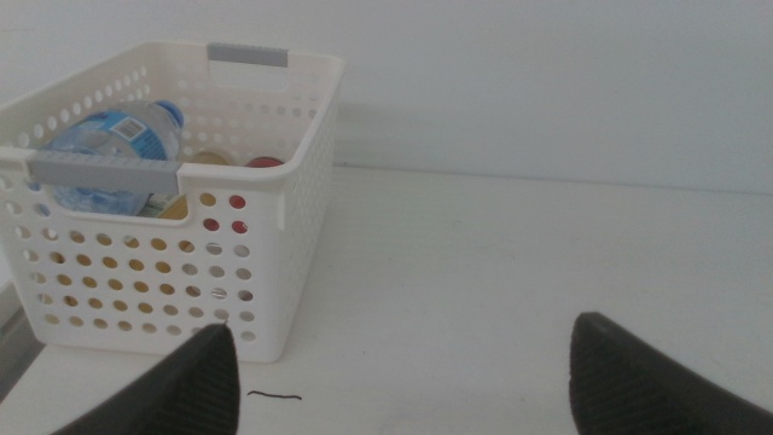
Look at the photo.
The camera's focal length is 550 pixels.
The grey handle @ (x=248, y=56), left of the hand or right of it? left
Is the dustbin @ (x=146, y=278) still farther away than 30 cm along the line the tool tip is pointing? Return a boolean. false
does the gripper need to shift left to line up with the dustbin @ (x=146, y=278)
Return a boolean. true
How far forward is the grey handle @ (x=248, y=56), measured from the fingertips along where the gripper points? around 421 mm
